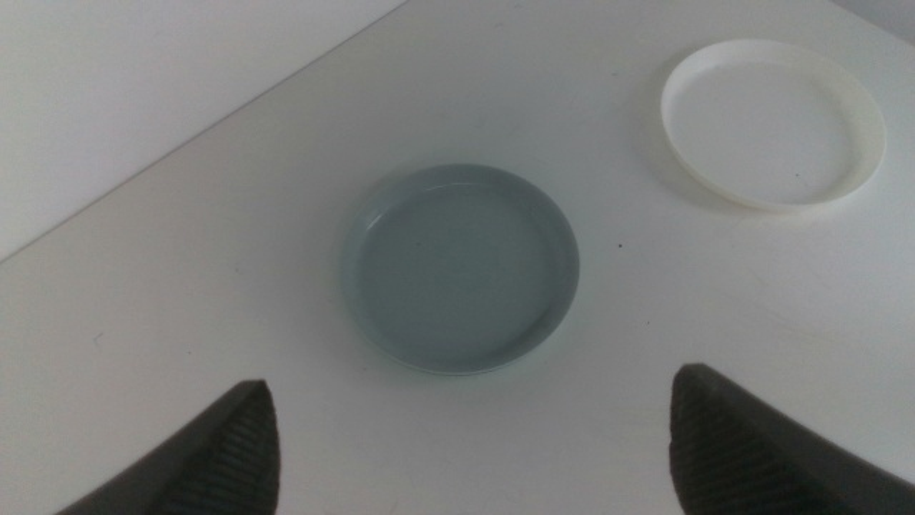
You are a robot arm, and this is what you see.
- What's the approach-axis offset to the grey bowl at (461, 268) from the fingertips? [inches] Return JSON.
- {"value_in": 15.3}
